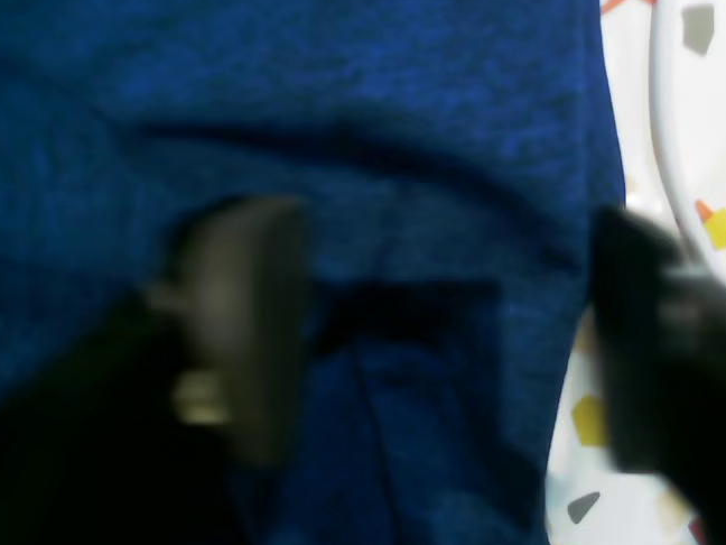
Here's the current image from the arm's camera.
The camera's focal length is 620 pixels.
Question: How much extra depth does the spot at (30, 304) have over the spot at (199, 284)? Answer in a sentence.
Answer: Along the depth axis, the spot at (30, 304) lies beyond the spot at (199, 284) by 3.4 centimetres.

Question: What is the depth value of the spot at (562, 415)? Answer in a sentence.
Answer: The spot at (562, 415) lies at roughly 12.1 centimetres from the camera.

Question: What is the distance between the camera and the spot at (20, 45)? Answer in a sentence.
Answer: Seen from the camera, the spot at (20, 45) lies at a depth of 11.5 centimetres.

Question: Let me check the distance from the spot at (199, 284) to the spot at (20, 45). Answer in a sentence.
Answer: The Euclidean distance from the spot at (199, 284) to the spot at (20, 45) measures 6.2 centimetres.

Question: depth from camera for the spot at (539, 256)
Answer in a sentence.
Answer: Looking through the camera, the spot at (539, 256) is about 10.5 centimetres away.

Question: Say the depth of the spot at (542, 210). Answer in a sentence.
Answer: In this image, the depth of the spot at (542, 210) is roughly 10.3 centimetres.

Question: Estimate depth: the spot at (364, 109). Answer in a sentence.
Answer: From where the picture was taken, the spot at (364, 109) is about 10.7 centimetres away.

